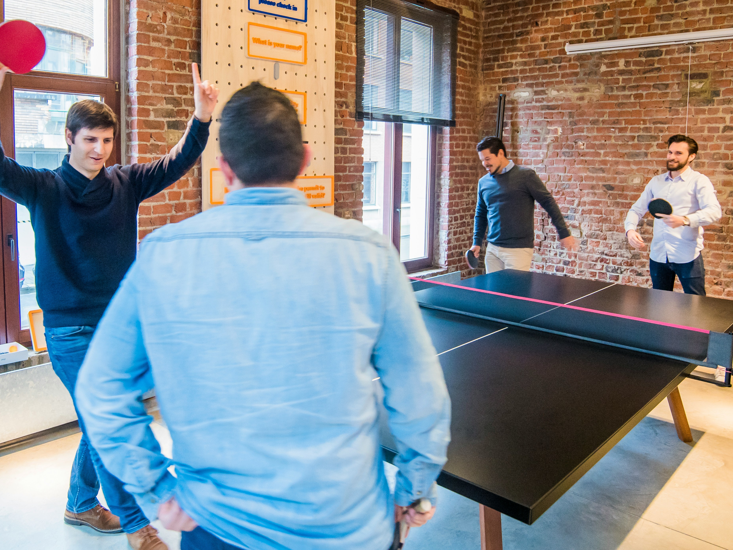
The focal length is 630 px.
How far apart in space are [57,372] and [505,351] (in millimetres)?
1699

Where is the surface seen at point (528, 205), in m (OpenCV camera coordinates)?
(1.21, -0.52, 4.73)

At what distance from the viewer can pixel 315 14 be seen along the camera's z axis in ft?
14.5

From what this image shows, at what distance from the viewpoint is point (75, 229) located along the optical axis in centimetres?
224

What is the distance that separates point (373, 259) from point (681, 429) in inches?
121

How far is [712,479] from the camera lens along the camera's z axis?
307 centimetres

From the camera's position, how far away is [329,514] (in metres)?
1.02

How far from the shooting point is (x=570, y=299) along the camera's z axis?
3394mm

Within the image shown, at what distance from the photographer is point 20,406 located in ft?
10.7

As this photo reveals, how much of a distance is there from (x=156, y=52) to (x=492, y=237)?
270 centimetres

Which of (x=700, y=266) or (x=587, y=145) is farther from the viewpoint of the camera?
(x=587, y=145)

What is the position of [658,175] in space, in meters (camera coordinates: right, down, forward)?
(2.13, -0.72, 4.61)

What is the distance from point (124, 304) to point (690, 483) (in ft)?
9.56

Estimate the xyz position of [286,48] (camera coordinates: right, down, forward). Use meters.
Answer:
(-0.53, -1.52, 4.25)

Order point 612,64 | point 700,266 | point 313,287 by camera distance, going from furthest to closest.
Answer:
1. point 612,64
2. point 700,266
3. point 313,287

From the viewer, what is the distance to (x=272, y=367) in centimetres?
99

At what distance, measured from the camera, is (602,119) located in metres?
5.49

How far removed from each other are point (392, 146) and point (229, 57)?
2023mm

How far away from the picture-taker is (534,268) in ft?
20.1

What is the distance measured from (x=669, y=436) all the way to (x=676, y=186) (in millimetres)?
1794

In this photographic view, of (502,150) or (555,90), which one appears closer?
(502,150)

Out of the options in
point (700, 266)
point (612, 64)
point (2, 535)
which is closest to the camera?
point (2, 535)

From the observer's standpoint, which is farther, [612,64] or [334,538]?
[612,64]
